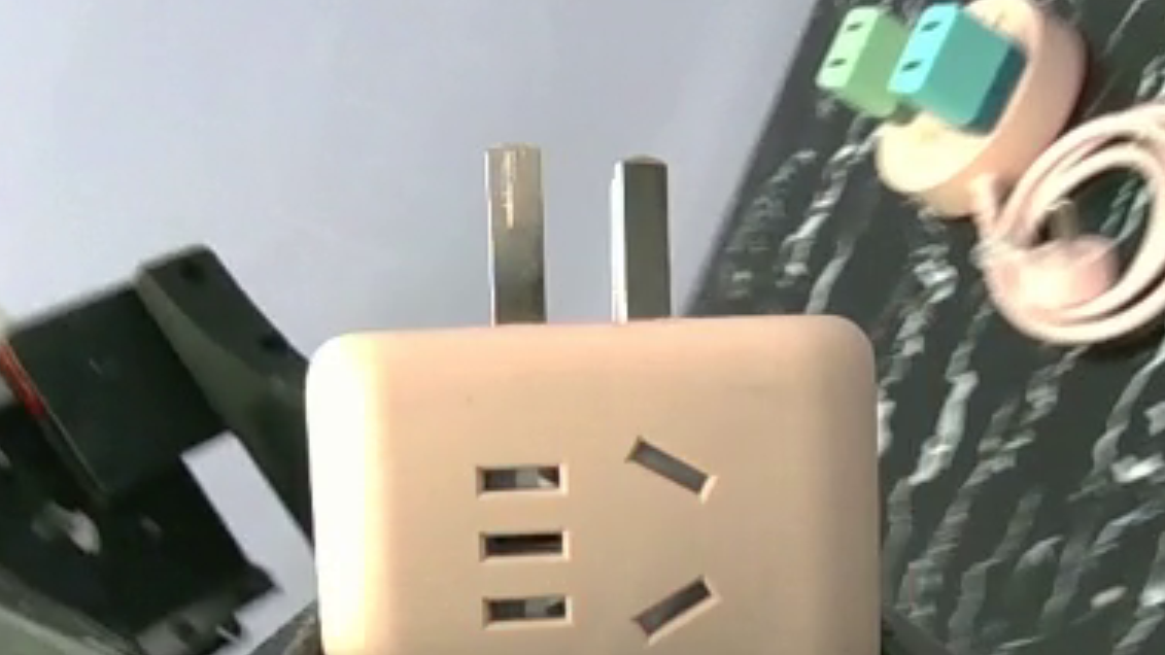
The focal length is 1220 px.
- open gripper how much for the teal charger block at (959,69)? (Unit: inches) Digits only.
= 2.0
- Work out how far the teal plug at (869,44) is from the teal charger block at (959,69). (Unit: inches) Digits only.
= 2.4
